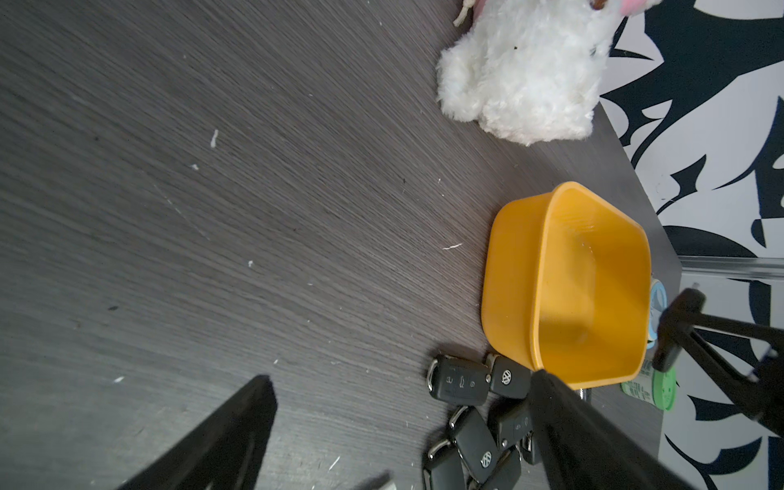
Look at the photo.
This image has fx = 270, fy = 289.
**Where, left or right, would the yellow box near <567, 272> be in a top-bottom flipped copy of the picture?**
right

**If the right side of the image is trimmed away right up to the gripper, is the black car key near <458, 378> removed?**
yes

